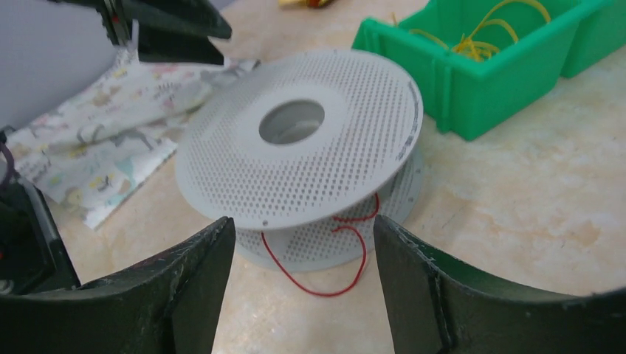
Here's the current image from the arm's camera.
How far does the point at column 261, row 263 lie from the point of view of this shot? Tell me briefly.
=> About 10.0 inches from the camera.
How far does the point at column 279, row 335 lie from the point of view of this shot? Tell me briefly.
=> About 8.5 inches from the camera.
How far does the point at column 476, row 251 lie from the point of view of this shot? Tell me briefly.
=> About 8.6 inches from the camera.
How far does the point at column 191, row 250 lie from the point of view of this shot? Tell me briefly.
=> About 3.9 inches from the camera.
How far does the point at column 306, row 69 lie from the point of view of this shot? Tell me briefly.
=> About 11.6 inches from the camera.
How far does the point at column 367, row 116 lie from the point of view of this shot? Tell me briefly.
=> About 9.1 inches from the camera.
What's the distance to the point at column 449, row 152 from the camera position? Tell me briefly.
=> Estimated at 10.9 inches.
